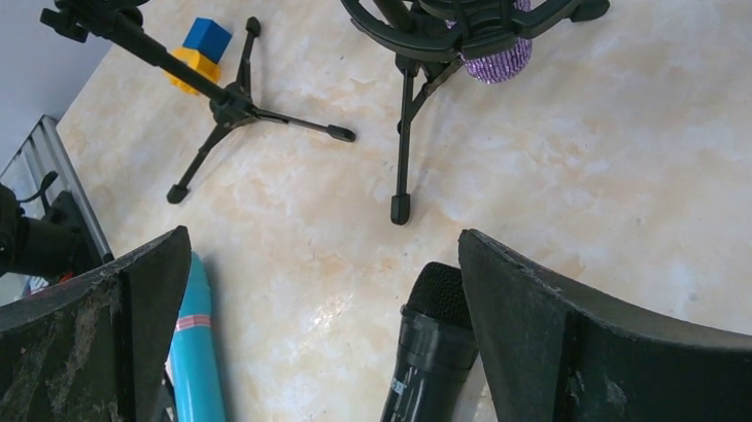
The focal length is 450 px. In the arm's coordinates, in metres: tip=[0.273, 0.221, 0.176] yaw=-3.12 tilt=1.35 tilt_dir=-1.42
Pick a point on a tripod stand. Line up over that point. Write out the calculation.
Tripod stand: pixel (97, 2)
Spot straight below the gripper: (441, 297)
Error right in the image ≈ -0.160 m
Error up in the image ≈ 0.178 m
Image right, in the arm's axes = (cos(yaw), sin(yaw)) = (cos(-3.12), sin(-3.12)) = (-1.000, -0.022)
Image up, in the arm's axes = (-sin(yaw), cos(yaw)) = (0.022, -1.000)
Move = error right × image right + error up × image up = -0.160 × (-1.000, -0.022) + 0.178 × (0.022, -1.000) = (0.164, -0.174) m
Goal = tip + move = (0.273, 0.221) + (0.164, -0.174) = (0.437, 0.047) m
Length of the move = √(0.164² + (-0.174)²) = 0.239 m
Lined up before the move (within 0.02 m)? 0.239 ≥ 0.02, so no
